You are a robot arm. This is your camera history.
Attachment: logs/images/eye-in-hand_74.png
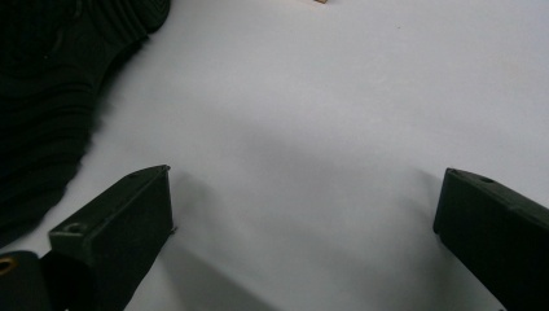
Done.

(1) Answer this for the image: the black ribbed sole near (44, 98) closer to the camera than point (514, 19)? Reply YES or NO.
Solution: YES.
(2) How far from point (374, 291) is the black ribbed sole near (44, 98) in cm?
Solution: Around 12.3 centimetres, point to point.
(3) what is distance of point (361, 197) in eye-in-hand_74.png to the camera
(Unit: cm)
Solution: About 10.5 centimetres from the camera.
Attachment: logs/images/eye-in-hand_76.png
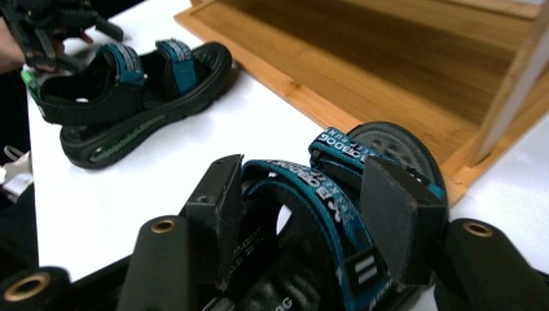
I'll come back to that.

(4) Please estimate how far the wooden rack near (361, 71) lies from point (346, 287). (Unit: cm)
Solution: Best guess: 21.6 centimetres.
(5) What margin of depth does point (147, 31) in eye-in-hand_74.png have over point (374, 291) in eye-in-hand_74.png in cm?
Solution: It's 4.9 centimetres deeper.
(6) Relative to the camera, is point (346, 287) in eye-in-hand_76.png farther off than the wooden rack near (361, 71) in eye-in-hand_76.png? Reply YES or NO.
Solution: NO.
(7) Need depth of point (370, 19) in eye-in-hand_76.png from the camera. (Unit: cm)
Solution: 31.0 centimetres or so.
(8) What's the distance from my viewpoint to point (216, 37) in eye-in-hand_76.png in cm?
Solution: About 37.4 centimetres from the camera.
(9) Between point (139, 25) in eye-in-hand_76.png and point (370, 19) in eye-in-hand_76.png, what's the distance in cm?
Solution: ~39.9 centimetres
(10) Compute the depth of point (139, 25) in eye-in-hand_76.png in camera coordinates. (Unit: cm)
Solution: Roughly 49.4 centimetres.
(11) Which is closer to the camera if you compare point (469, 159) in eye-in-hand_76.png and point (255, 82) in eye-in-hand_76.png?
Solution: That would be point (469, 159) in eye-in-hand_76.png.
